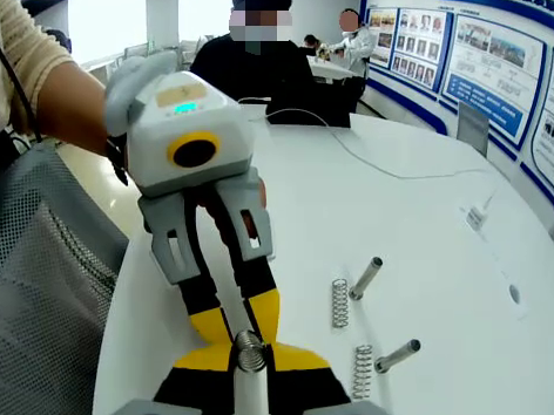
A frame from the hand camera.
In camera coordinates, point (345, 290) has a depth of 0.24 m.
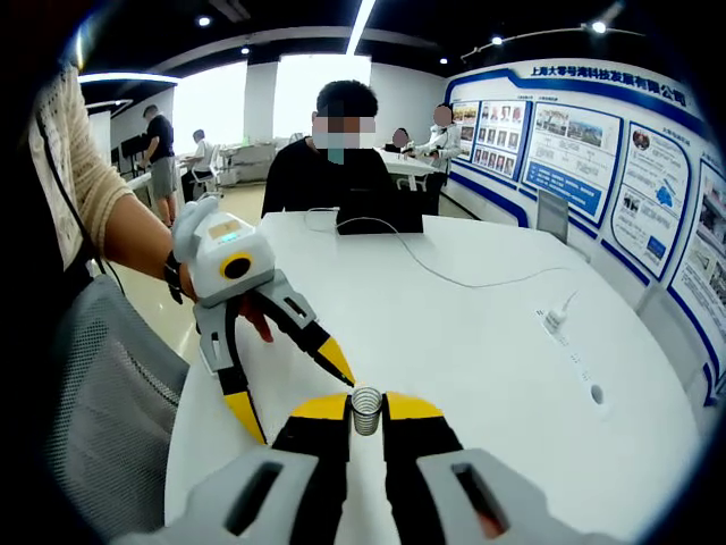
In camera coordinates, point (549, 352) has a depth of 0.30 m.
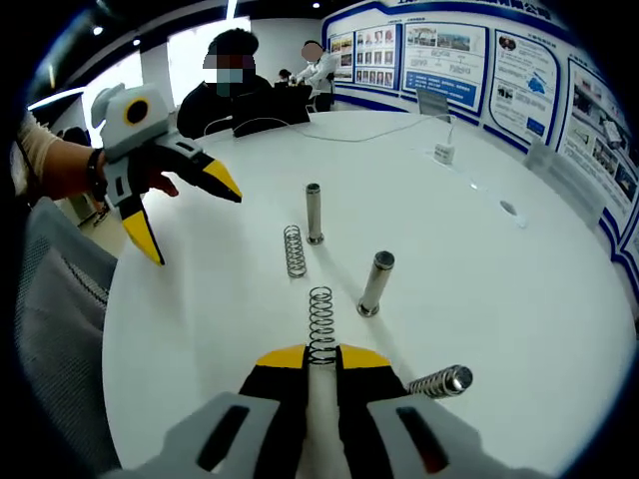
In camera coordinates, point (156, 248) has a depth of 0.12 m.
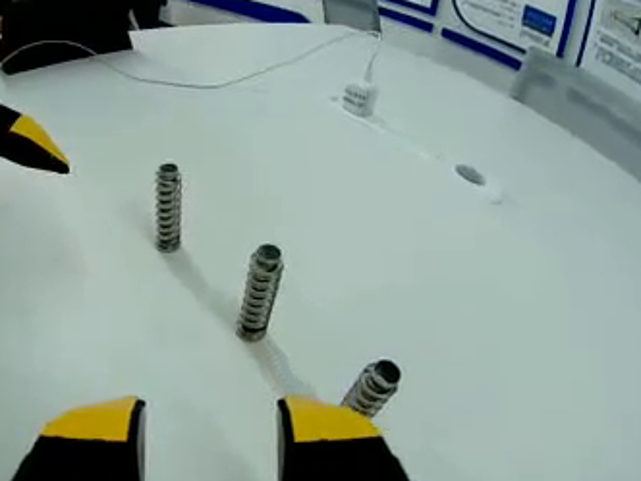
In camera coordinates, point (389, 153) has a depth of 0.43 m.
